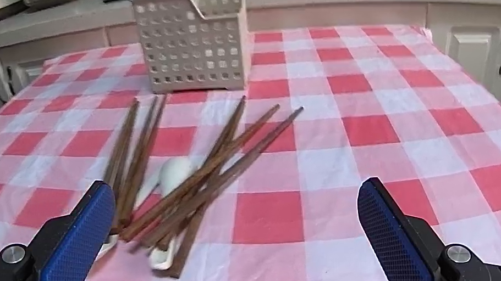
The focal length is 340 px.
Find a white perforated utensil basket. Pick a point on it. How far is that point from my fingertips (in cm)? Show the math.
Where the fingertips would meet: pixel (239, 189), depth ≈ 12.9 cm
White perforated utensil basket: pixel (193, 34), depth ≈ 44.2 cm
Ahead = object depth - fingertip depth = 44.2 - 12.9 = 31.3 cm
Right of the fingertips ≈ -5.8 cm
Down from the fingertips ≈ -11.9 cm
Straight-line distance = √(ahead² + right² + down²) = √(31.3² + (-5.8)² + (-11.9)²) = 34.0 cm
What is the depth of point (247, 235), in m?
0.250
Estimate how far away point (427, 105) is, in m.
0.377
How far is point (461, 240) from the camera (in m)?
0.203
